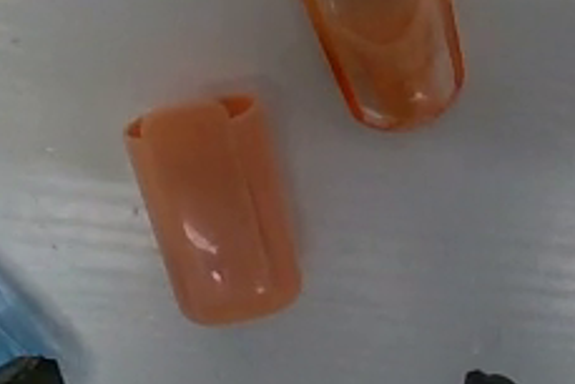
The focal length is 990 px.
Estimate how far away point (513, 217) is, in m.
0.187
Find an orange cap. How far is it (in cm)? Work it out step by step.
Position in the image: (202, 156)
Endpoints: (155, 226), (285, 196)
Size in pixels = sqrt((285 - 155)^2 + (226 - 196)^2) = 133 px
True size: about 2.3 cm
Distance = focal length * true size / size in pixels = 990 * 2.3 / 133 = 17.1 cm
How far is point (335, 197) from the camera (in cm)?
18.3
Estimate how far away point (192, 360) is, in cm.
19.8
